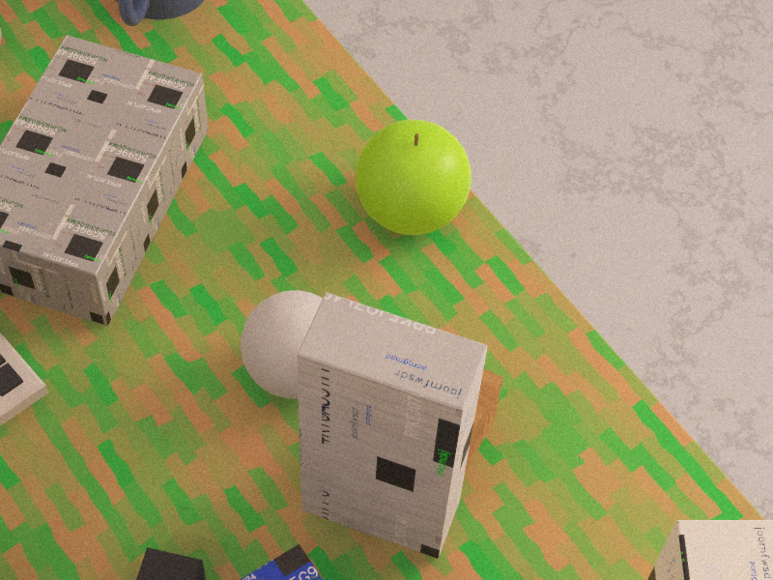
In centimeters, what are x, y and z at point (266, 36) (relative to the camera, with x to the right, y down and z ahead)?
(-8.8, -18.6, 110.2)

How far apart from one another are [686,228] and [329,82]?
0.996m

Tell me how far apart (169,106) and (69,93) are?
67mm

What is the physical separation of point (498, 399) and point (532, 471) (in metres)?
0.050

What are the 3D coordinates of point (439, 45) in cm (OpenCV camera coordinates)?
(7.5, -34.6, 212.9)

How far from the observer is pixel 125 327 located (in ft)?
3.168

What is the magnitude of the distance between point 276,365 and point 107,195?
0.525 feet

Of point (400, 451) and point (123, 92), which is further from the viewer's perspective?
point (123, 92)

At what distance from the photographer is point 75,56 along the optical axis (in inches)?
39.57

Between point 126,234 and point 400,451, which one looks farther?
point 126,234

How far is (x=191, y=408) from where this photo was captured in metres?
0.936

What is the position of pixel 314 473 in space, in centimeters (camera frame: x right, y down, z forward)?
(-4.1, 10.4, 85.0)

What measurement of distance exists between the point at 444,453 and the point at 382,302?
0.739 feet

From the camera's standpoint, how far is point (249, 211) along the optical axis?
1.018 m

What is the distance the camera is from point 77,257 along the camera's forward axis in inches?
36.20

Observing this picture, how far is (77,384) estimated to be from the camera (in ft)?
3.092

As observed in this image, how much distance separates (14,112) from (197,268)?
7.36 inches

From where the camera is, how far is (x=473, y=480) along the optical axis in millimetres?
916

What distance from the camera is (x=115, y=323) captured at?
96.7cm

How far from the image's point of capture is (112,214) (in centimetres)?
93.8
